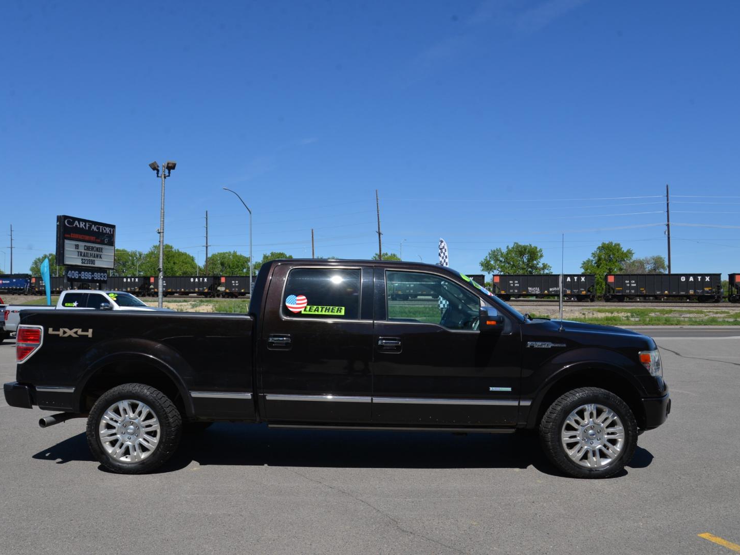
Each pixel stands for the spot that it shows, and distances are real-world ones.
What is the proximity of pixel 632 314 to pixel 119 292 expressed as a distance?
3415 cm

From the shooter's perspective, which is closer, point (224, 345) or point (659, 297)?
point (224, 345)

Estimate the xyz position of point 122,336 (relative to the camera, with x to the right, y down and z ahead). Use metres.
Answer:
(-2.32, 0.55, 5.26)

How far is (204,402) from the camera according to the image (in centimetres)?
524

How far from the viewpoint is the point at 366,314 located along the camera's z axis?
17.3ft

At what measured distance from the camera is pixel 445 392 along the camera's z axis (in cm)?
518

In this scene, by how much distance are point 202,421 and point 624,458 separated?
159 inches

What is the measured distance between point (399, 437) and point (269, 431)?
5.29 ft

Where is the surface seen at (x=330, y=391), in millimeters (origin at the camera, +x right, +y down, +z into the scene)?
(-365, 1041, 5188)

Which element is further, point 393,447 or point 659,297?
point 659,297

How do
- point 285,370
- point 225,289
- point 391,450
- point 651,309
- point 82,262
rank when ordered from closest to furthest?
point 285,370 < point 391,450 < point 82,262 < point 651,309 < point 225,289

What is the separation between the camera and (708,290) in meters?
51.5

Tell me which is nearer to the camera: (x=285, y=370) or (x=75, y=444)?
(x=285, y=370)

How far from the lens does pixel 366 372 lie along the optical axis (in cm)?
516

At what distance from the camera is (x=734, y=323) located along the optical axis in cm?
3286

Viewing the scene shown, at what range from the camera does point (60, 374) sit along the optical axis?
209 inches

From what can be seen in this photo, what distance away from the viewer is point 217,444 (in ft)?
20.9

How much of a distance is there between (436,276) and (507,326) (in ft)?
2.65

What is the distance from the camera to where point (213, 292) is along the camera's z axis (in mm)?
65012

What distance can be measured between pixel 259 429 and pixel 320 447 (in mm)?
1181

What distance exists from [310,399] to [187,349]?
1244 millimetres

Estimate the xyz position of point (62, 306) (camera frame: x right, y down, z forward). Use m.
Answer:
(-8.72, 0.81, 15.92)

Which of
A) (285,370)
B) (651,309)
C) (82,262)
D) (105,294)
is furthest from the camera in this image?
(651,309)
